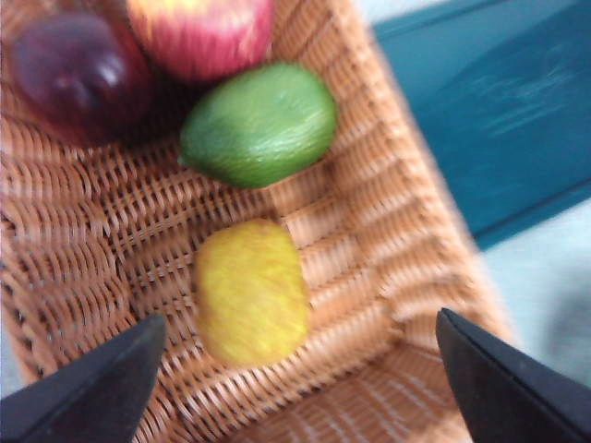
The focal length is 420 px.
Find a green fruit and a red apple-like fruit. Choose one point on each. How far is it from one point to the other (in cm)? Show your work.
Green fruit: at (259, 125), depth ≈ 19.8 cm
Red apple-like fruit: at (199, 32), depth ≈ 18.9 cm
Offset in the image plane ≈ 4.7 cm
Depth offset = 19.8 - 18.9 = 0.9 cm
Total distance = √(offset in the image plane² + depth offset²) = √(4.7² + 0.9²) = 4.8 cm
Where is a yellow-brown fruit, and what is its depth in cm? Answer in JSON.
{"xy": [252, 292], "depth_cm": 18.8}
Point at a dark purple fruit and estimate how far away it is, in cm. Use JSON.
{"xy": [79, 74], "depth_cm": 18.2}
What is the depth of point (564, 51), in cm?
30.2
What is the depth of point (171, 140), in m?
0.242
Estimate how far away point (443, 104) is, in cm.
28.0
